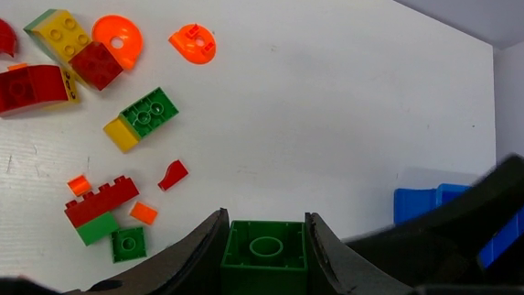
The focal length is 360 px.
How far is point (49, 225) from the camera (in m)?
0.336
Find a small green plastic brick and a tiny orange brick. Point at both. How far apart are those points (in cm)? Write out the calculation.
Small green plastic brick: pixel (128, 241), depth ≈ 35.8 cm
Tiny orange brick: pixel (142, 213), depth ≈ 37.1 cm
Gap in the image plane ≈ 2.9 cm
Depth gap = 37.1 - 35.8 = 1.3 cm
Distance = sqrt(gap in the image plane^2 + depth gap^2) = sqrt(2.9^2 + 1.3^2) = 3.2 cm
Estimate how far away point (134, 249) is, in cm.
35.9
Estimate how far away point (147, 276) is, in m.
0.079
